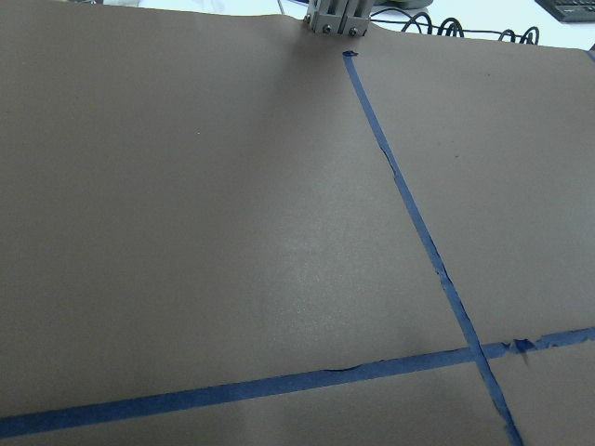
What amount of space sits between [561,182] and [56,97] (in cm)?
47.5

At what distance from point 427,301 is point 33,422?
25.3cm

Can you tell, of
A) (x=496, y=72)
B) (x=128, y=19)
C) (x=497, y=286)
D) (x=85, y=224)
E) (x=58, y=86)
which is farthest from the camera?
(x=496, y=72)

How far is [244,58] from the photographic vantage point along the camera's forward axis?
441mm

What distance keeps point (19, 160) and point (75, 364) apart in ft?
0.537

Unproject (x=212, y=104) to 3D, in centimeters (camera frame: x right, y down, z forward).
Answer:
(-7.7, -10.9, 39.0)

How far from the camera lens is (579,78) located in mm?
574

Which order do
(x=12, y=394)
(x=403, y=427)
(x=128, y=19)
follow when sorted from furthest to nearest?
1. (x=128, y=19)
2. (x=403, y=427)
3. (x=12, y=394)

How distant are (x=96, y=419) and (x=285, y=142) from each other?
0.828 ft

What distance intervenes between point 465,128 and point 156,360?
1.217 ft

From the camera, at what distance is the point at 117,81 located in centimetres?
38.2

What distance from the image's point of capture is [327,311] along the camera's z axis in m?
0.294

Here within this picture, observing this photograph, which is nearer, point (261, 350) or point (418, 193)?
point (261, 350)

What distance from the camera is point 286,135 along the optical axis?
0.387 metres

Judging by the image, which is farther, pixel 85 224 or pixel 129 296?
pixel 85 224

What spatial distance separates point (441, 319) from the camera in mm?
309

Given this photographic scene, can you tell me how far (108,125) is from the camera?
35.0 centimetres

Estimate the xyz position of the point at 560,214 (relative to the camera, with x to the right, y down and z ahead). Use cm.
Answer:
(24.5, -1.1, 40.4)

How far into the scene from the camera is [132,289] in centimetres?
27.4

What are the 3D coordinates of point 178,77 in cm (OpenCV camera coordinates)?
(-11.1, -13.7, 40.2)

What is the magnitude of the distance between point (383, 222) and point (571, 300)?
0.532 ft

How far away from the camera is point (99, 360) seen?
0.245 meters

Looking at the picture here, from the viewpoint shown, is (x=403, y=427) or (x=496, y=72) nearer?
(x=403, y=427)
